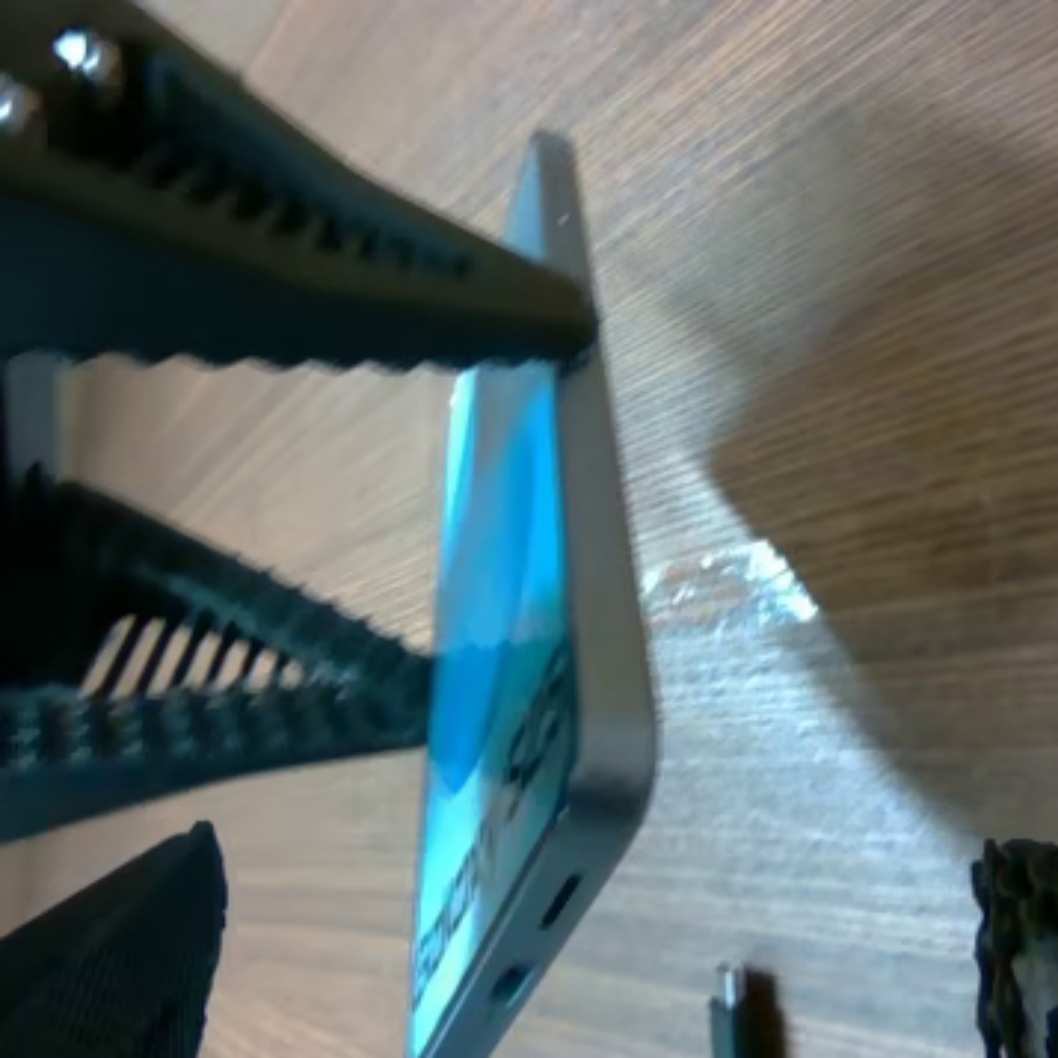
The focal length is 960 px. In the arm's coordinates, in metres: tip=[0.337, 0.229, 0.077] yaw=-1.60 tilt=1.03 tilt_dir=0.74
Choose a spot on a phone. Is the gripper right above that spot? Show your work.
Phone: pixel (540, 739)
Spot straight below the gripper: (604, 884)
Gap right in the picture: about 0.003 m
Gap up in the picture: about 0.014 m
Picture right, in the arm's axes = (cos(yaw), sin(yaw)) = (cos(-1.60), sin(-1.60)) = (-0.029, -1.000)
Picture up, in the arm's axes = (-sin(yaw), cos(yaw)) = (1.000, -0.029)
Move = gap right * picture right + gap up * picture up = 0.003 * (-0.029, -1.000) + 0.014 * (1.000, -0.029) = (0.014, -0.003) m
Goal = tip + move = (0.337, 0.229) + (0.014, -0.003) = (0.351, 0.226) m
Distance to move = sqrt(0.014^2 + (-0.003)^2) = 0.014 m
Lined up (within 0.02 m)? 0.014 < 0.02, so yes
